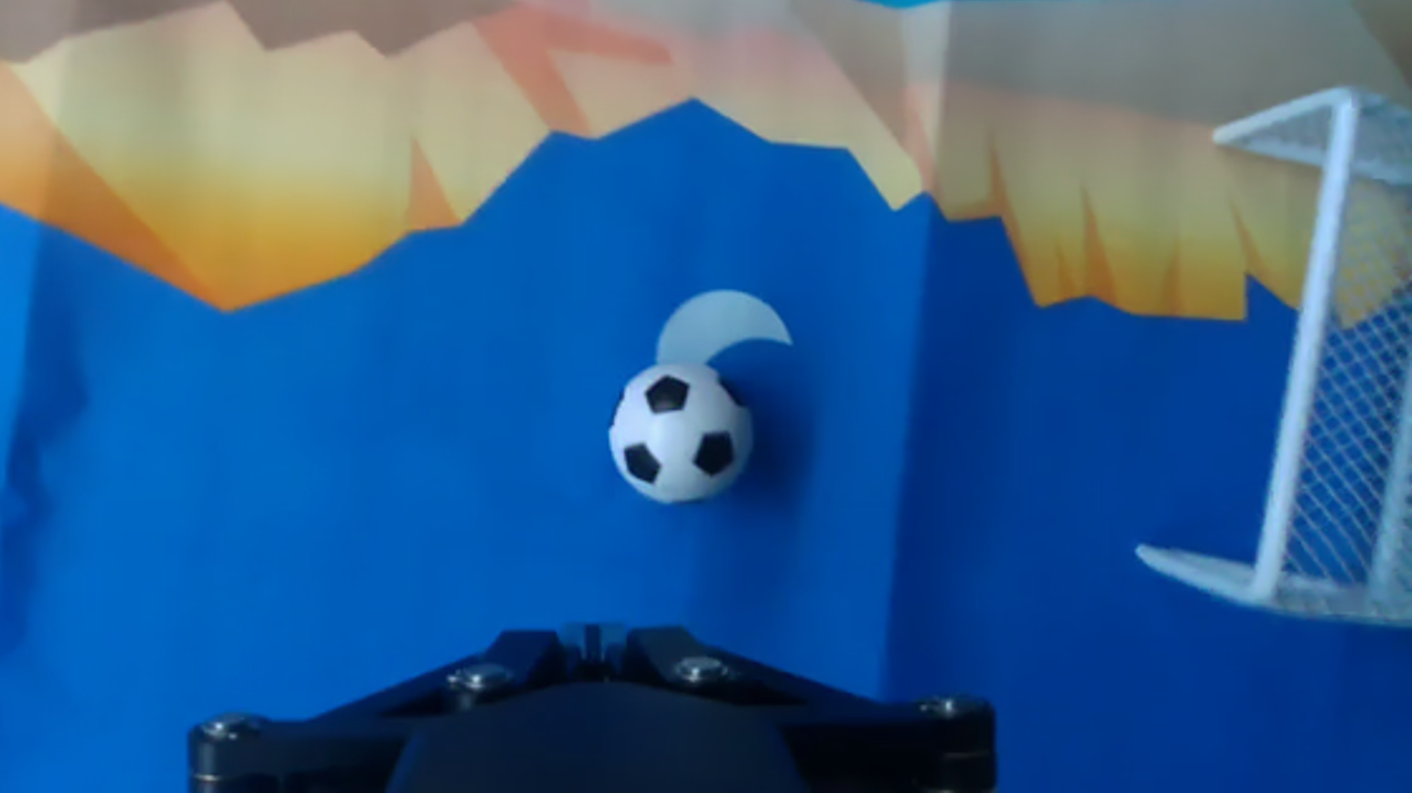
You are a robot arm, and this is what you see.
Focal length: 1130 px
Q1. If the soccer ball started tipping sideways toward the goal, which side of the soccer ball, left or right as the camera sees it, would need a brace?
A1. Right.

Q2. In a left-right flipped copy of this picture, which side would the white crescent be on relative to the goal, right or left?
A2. Right.

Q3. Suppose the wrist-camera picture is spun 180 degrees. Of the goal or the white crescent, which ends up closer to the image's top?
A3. The goal.

